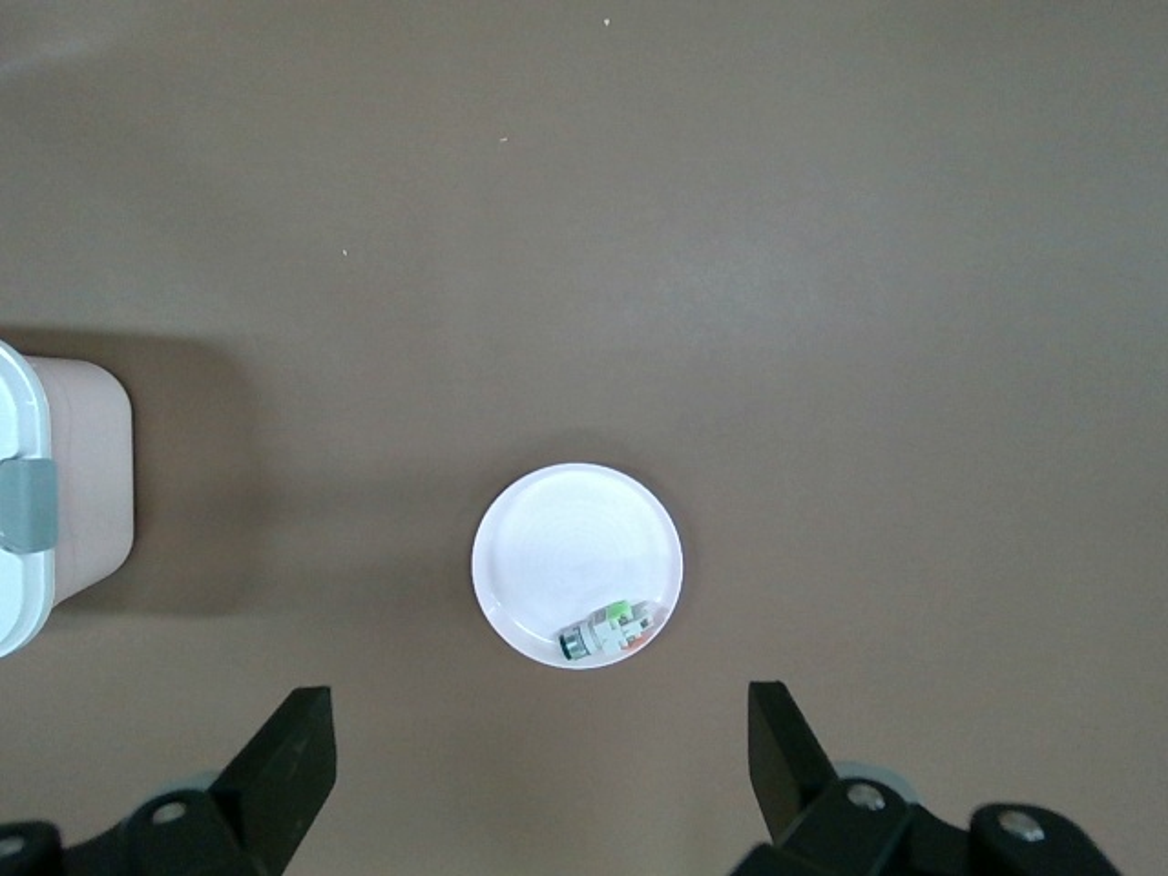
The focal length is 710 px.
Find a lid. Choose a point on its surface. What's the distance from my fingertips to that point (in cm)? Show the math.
Where the fingertips would meet: pixel (541, 698), depth ≈ 16.4 cm
Lid: pixel (26, 451), depth ≈ 47.8 cm
Ahead = object depth - fingertip depth = 47.8 - 16.4 = 31.4 cm
Right of the fingertips ≈ -37.3 cm
Down from the fingertips ≈ -5.2 cm
Straight-line distance = √(ahead² + right² + down²) = √(31.4² + (-37.3)² + (-5.2)²) = 49.0 cm
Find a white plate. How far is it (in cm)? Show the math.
Position in the image: (573, 539)
Opposite edges: (473, 566), (681, 566)
Apparent size = 681 - 473 = 208 px
Real size ≈ 18.3 cm
Distance from the camera = focal length × real size / apparent size = 710 × 18.3 / 208 = 62.5 cm
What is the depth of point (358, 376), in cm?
61.8
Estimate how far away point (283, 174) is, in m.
0.601
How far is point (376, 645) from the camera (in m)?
0.642
